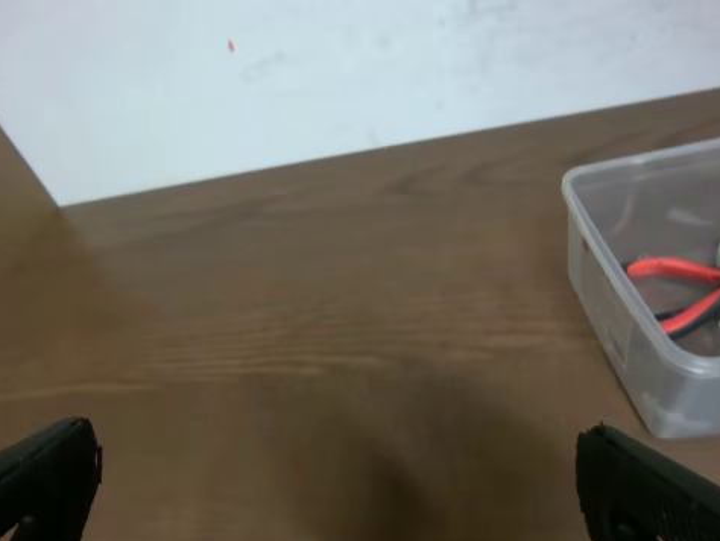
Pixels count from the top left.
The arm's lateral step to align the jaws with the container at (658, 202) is twenty-five centimetres right.
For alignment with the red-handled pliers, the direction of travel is right.
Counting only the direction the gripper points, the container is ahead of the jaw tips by thirty centimetres.
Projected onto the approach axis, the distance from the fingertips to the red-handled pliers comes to twenty-eight centimetres.
